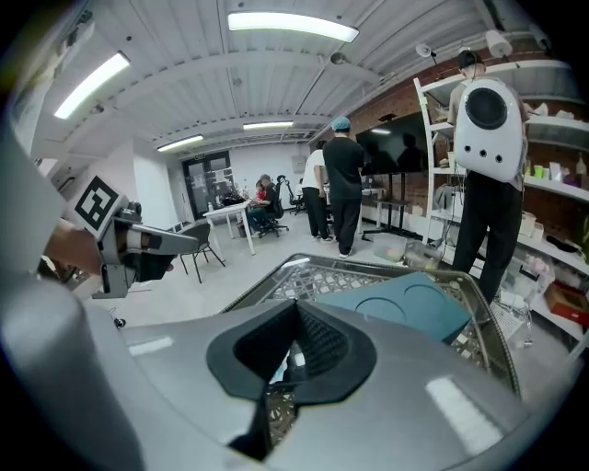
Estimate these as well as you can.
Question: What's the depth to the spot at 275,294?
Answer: 14.5 in

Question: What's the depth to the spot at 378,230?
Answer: 81.1 in

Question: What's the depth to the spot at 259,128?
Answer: 132.1 in

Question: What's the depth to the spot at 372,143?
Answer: 65.8 in

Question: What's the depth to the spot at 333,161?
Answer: 51.9 in

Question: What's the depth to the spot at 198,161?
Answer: 159.0 in

